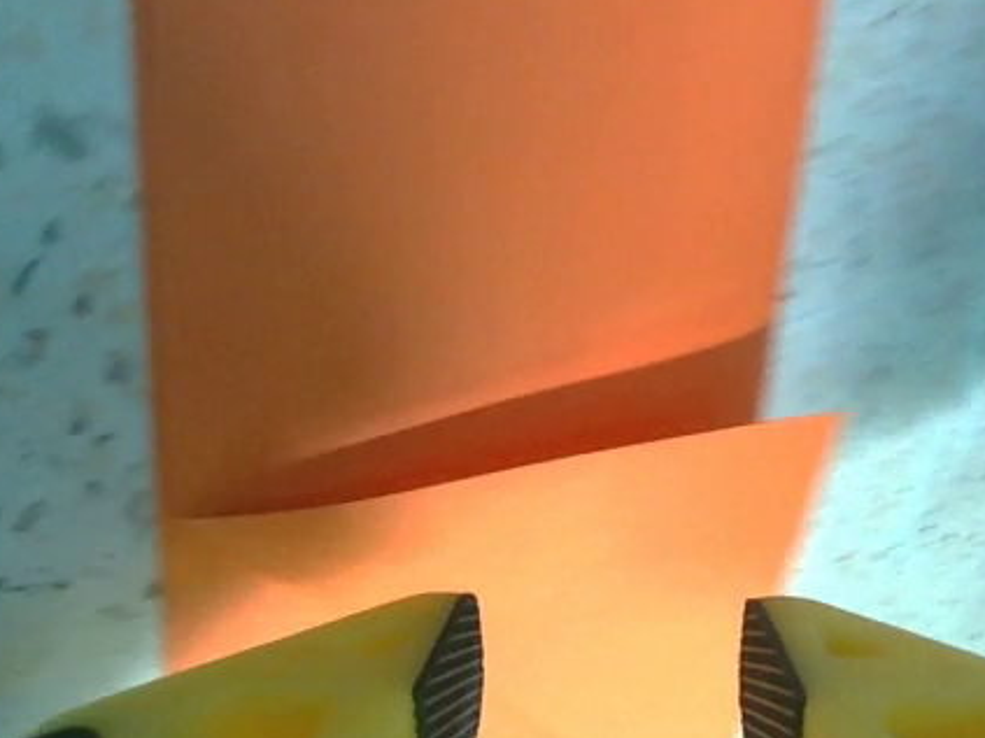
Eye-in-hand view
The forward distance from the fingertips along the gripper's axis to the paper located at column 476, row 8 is 3.4 centimetres.
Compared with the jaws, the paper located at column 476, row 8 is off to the left.
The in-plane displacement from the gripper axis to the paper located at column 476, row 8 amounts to 1.5 centimetres left and 5.7 centimetres up.
